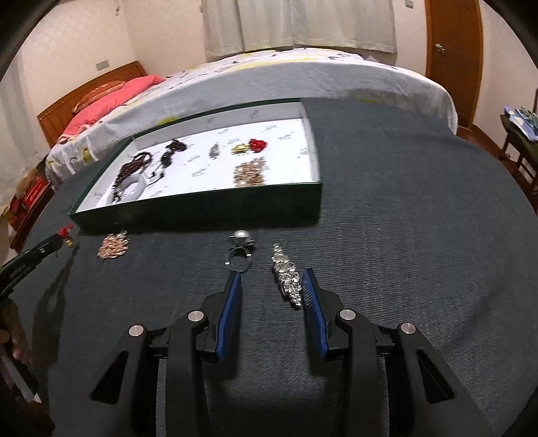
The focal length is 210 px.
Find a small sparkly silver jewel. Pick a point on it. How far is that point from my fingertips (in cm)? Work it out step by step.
Where the fingertips would meet: pixel (273, 282), depth ≈ 12.9 cm
Small sparkly silver jewel: pixel (284, 270), depth ≈ 13.1 cm
Forward = object depth − fingertip depth = 13.1 − 12.9 = 0.2 cm
Right of the fingertips ≈ 0.7 cm
Down from the fingertips ≈ -0.7 cm
Distance = √(forward² + right² + down²) = √(0.2² + 0.7² + (-0.7)²) = 1.0 cm
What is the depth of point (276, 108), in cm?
27.9
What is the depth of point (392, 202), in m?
0.160
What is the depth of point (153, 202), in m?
0.155
